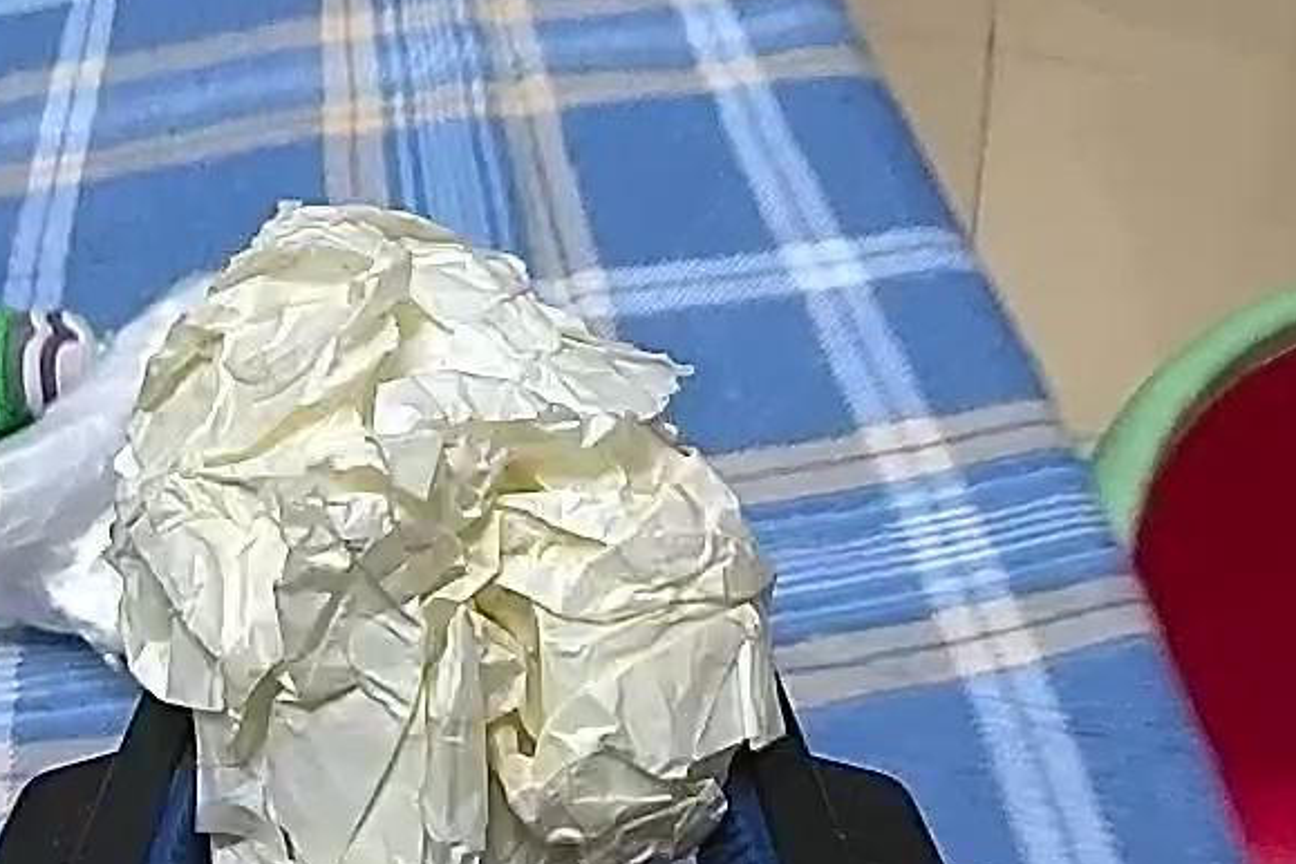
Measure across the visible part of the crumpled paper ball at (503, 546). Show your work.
Actual span ≈ 4.2 cm
Edge pixels: (167, 698), (704, 457)
Apparent span = sqrt((704 - 167)^2 + (698 - 457)^2) = 589 px
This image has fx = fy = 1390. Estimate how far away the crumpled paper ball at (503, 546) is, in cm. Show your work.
Distance = focal length * actual span / apparent span = 1390 * 4.2 / 589 = 9.9 cm
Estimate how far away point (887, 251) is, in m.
0.254
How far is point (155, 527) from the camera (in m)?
0.098
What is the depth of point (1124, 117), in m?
1.177
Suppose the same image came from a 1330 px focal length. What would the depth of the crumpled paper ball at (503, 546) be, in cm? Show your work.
Distance = focal length * actual span / apparent span = 1330 * 4.2 / 589 = 9.5 cm
